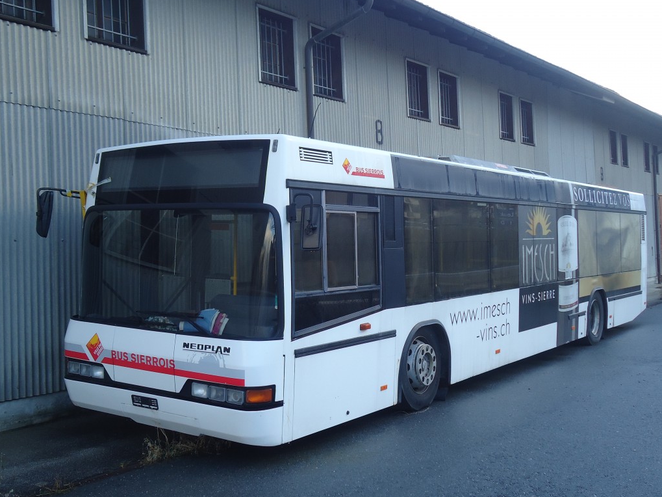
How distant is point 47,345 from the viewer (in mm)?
7501

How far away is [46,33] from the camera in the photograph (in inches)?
300

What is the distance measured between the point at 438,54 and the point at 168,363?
38.9ft

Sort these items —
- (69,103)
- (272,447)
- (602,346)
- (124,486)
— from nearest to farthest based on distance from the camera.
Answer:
(124,486) < (272,447) < (69,103) < (602,346)

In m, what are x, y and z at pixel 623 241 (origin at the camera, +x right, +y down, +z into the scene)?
(5.65, -0.14, 13.43)

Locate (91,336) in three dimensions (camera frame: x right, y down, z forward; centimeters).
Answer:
(-210, 77, 606)

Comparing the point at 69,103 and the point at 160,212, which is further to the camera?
the point at 69,103

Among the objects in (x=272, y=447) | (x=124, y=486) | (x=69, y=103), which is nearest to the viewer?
(x=124, y=486)

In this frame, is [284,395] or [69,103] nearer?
[284,395]

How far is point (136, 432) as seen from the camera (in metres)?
6.88

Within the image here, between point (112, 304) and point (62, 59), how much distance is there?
333 cm

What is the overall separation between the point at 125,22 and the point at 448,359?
580 cm

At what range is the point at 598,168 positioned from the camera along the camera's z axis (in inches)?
957

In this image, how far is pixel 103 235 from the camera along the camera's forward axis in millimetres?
6196

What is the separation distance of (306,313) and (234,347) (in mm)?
727

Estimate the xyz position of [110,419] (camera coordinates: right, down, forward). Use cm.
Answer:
(-236, 184, 743)

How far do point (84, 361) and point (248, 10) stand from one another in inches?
251

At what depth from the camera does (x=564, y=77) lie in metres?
19.7

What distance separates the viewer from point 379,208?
6.84m

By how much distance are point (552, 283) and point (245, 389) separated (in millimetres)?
6700

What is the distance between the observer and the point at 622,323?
546 inches

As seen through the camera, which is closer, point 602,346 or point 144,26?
point 144,26

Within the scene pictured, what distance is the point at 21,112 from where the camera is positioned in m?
7.30
